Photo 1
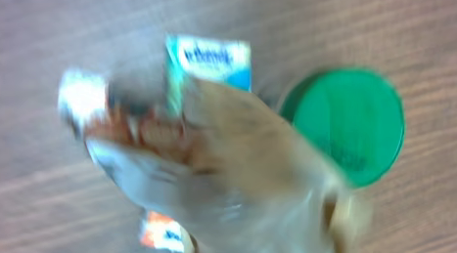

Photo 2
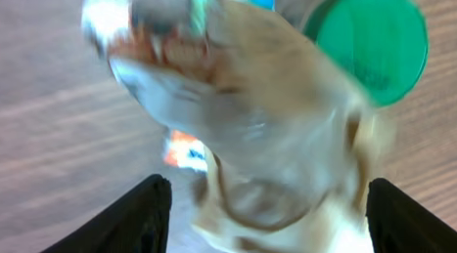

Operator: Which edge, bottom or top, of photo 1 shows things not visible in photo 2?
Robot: Top
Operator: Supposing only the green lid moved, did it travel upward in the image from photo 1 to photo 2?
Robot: Yes
